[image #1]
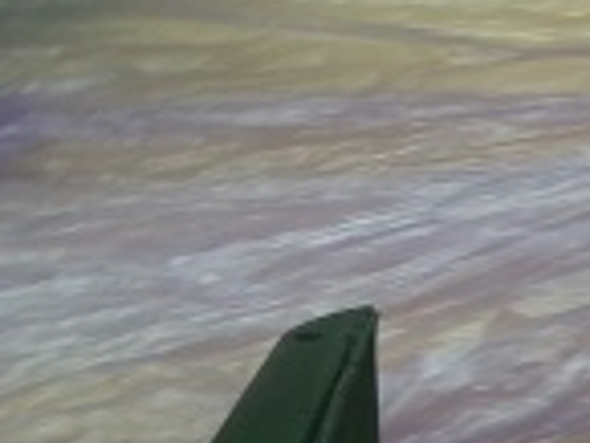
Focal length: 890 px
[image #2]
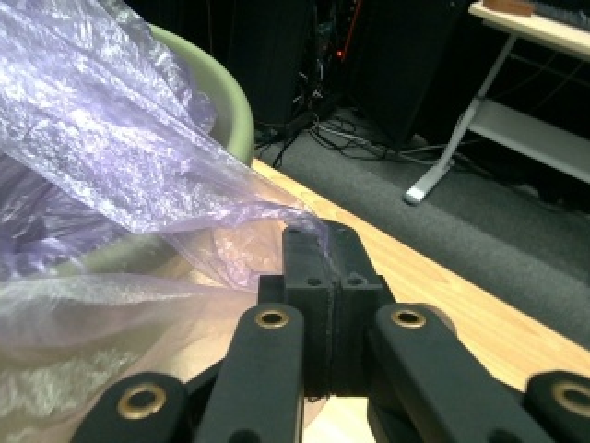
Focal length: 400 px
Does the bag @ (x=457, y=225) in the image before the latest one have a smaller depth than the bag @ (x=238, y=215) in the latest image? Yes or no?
no
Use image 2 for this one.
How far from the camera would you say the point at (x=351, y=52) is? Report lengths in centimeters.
193.1
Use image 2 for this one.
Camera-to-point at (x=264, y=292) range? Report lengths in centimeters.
8.8
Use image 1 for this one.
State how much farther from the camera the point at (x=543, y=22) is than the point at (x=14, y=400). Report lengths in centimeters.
6.4
